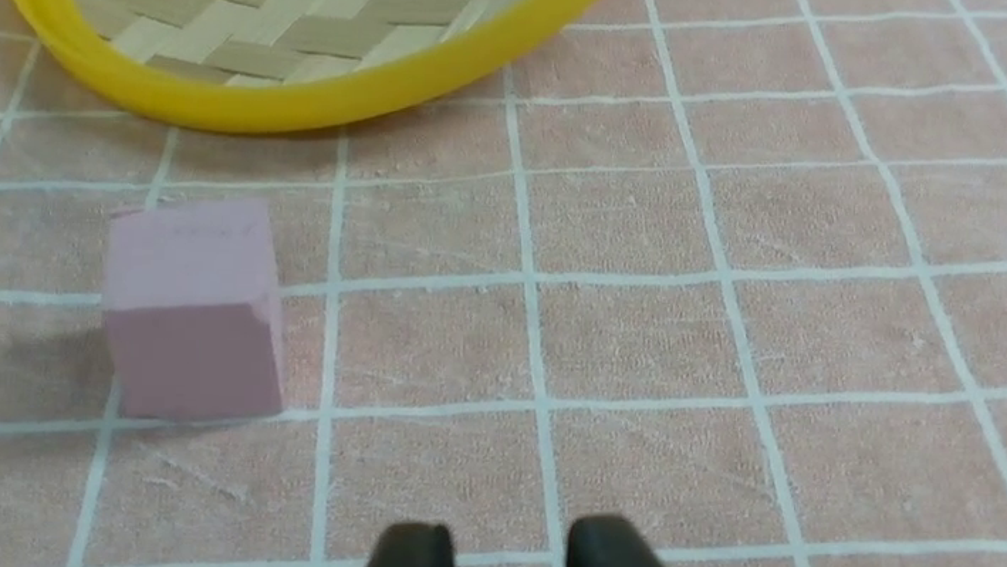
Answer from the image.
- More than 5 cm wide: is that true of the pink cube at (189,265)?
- No.
